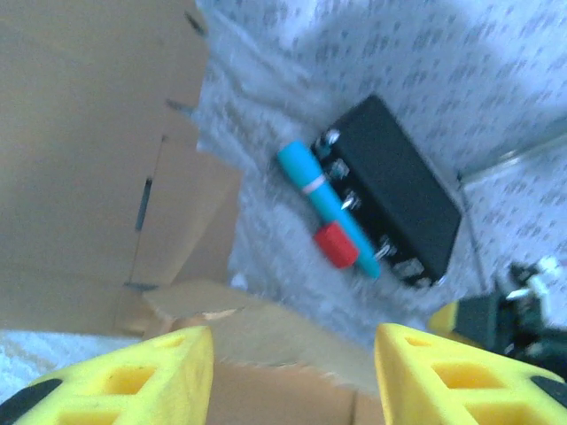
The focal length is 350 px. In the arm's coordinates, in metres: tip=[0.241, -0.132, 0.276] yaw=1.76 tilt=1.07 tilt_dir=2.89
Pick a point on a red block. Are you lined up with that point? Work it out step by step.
Red block: at (331, 239)
Going straight down, the gripper lands at: (90, 372)
Gap right in the picture ~ 0.251 m
Gap up in the picture ~ 0.171 m
Picture right, in the arm's axes = (cos(yaw), sin(yaw)) = (cos(1.76), sin(1.76)) = (-0.188, 0.982)
Picture up, in the arm's axes = (-sin(yaw), cos(yaw)) = (-0.982, -0.188)
Move = gap right * picture right + gap up * picture up = 0.251 * (-0.188, 0.982) + 0.171 * (-0.982, -0.188) = (-0.215, 0.214) m
Target = tip + move = (0.241, -0.132) + (-0.215, 0.214) = (0.026, 0.082) m
Distance to move = sqrt((-0.215)**2 + 0.214**2) = 0.303 m
Lined up (within 0.02 m)? 0.303 >= 0.02, so no
